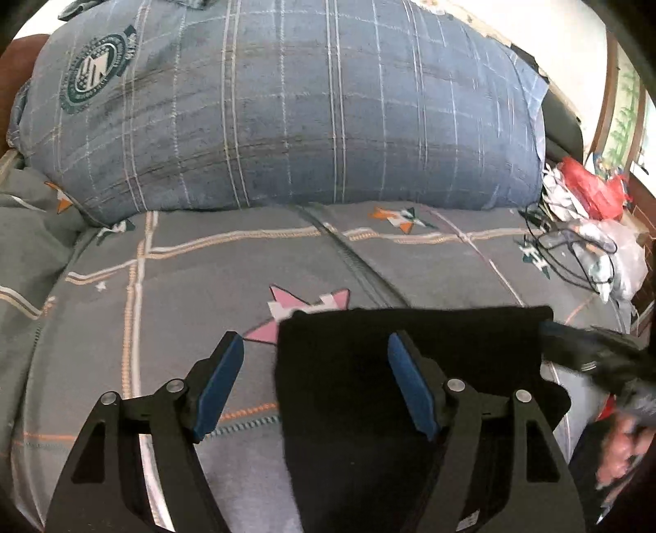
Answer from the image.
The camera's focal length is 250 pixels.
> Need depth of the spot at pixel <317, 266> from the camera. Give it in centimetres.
25.7cm or so.
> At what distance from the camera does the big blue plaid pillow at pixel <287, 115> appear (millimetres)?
Its depth is about 308mm.
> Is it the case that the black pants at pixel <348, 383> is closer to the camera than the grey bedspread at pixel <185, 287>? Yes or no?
yes
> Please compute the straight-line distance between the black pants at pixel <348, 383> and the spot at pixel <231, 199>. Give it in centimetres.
I'd say 31.1cm.
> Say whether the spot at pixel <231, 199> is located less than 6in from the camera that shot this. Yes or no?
no
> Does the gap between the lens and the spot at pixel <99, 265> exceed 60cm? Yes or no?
no
